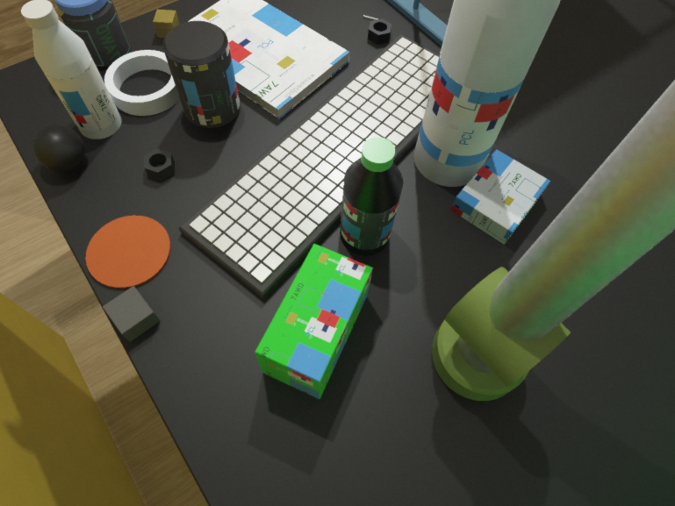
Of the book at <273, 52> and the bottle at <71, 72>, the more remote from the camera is the book.
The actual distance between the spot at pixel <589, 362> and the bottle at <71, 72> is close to 63.5 centimeters.
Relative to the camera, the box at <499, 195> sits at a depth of 57.4 centimeters.
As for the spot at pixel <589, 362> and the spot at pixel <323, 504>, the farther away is the spot at pixel <589, 362>.
